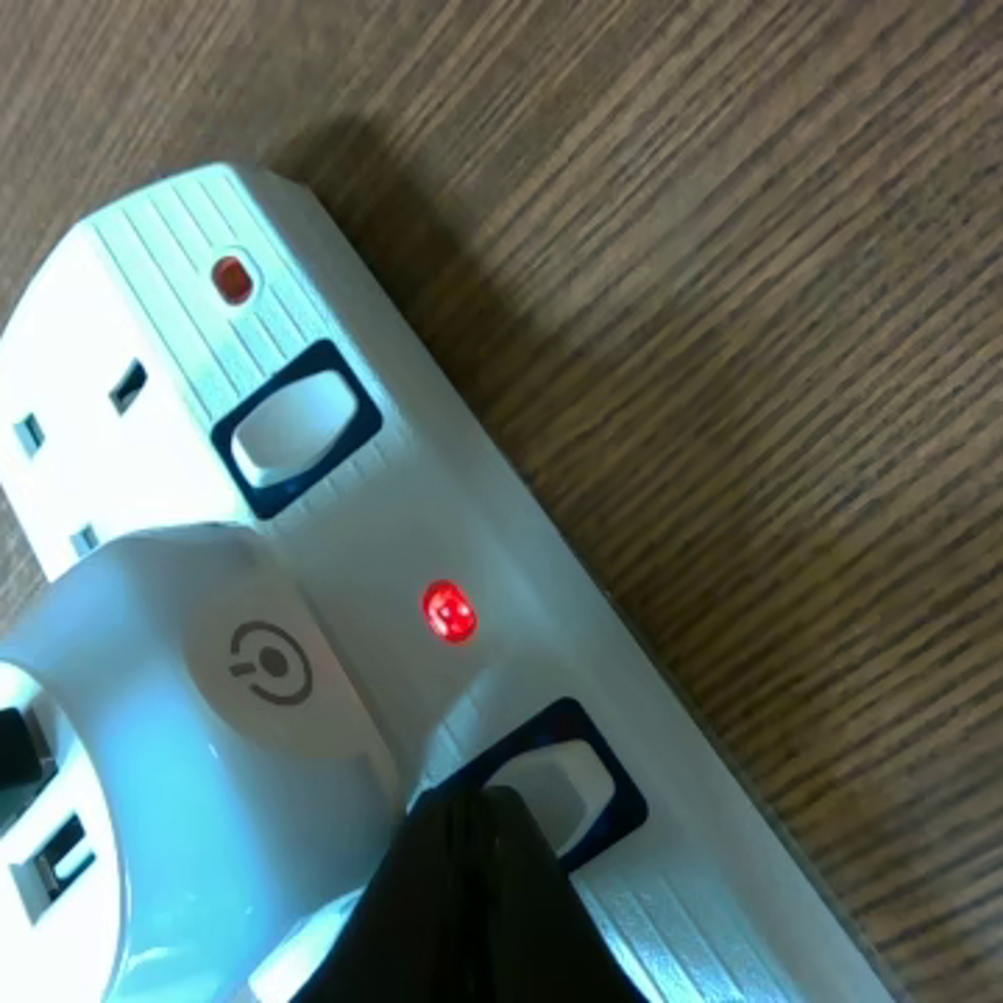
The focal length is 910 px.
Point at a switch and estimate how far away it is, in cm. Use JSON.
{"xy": [291, 430], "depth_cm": 11.4}
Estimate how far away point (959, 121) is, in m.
0.092
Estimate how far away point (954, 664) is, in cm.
9.5
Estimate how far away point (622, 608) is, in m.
0.115
